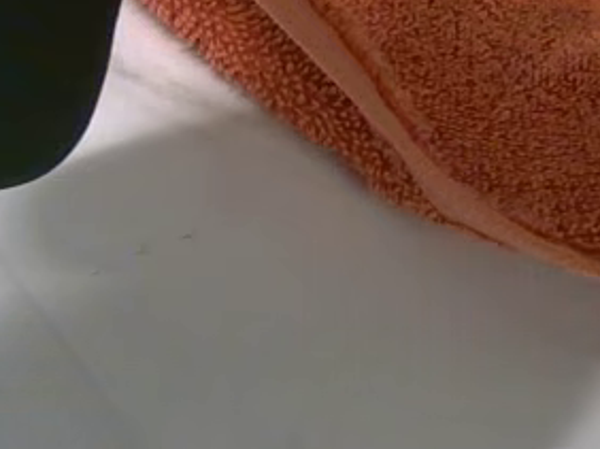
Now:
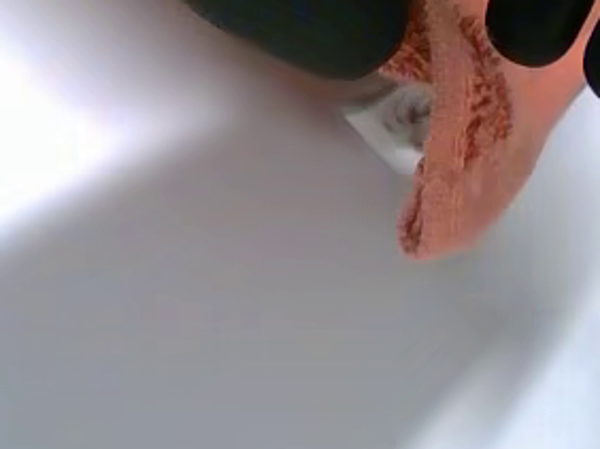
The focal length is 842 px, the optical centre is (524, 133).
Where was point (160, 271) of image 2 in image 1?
[598, 377]
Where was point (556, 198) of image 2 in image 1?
out of view
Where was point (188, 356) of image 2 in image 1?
out of view
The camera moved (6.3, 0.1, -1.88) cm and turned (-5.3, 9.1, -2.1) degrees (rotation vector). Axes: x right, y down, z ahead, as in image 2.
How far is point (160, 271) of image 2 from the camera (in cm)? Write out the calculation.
Same point in image 1: (598, 377)
Lens distortion: small
Without the rotation = (598, 377) rotated by (5.3, -9.1, 2.1) degrees = (456, 294)
Shift in x = 456 - 160 = 296 px
Pixels from centre = 456 - 524 = -68 px
Depth = (focal length * move right - pixels from centre * move ahead) / shift = (842 * 6.3 - (-68) * (-1.88)) / 296 = (5304.6 - 127.84) / 296 = 5176.76 / 296 = 17.5 cm
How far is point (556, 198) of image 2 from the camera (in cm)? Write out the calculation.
Same point in image 1: out of view, so can't triangulate
Depth: about 27.4 cm
